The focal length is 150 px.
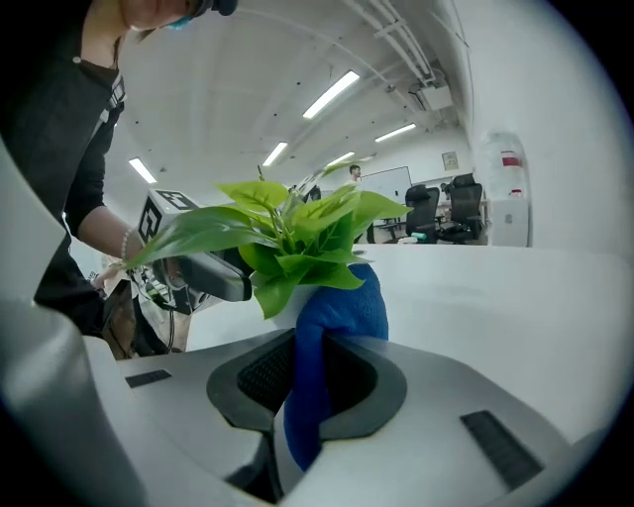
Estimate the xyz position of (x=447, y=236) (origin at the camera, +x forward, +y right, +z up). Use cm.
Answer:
(146.1, 158.4, 19.2)

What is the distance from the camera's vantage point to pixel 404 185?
122.02 inches

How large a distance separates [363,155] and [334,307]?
5.898 m

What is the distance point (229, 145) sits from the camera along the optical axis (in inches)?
127.00

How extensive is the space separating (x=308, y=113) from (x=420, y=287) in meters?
3.124

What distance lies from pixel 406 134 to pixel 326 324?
5.994 metres

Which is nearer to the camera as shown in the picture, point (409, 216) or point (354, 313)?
point (354, 313)

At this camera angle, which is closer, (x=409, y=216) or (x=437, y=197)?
(x=437, y=197)

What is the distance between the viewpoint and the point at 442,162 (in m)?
3.441

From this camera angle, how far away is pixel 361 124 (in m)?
3.384

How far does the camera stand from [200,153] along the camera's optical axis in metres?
3.067

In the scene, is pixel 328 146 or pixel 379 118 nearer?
pixel 379 118

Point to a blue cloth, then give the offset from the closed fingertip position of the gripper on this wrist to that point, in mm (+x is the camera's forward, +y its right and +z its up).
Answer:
(336, 315), offset (-19, 20, 14)

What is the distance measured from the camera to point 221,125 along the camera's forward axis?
8.024 ft

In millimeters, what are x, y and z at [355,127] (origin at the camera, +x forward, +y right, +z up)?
(3510, 1132, 3608)

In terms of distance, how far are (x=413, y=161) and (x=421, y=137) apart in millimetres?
880

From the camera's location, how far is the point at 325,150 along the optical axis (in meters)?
4.610

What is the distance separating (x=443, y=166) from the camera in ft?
11.391
